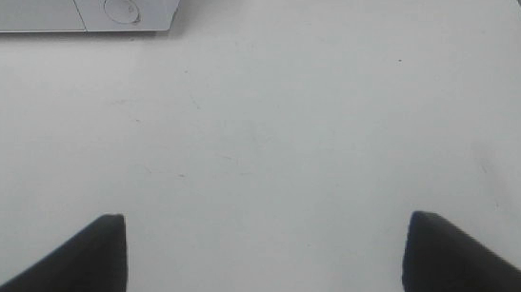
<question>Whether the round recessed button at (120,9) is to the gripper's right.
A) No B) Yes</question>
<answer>A) No</answer>
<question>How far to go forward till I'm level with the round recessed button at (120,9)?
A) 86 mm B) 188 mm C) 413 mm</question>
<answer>C) 413 mm</answer>
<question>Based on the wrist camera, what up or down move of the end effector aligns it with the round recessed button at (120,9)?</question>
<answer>Up by 7 mm</answer>
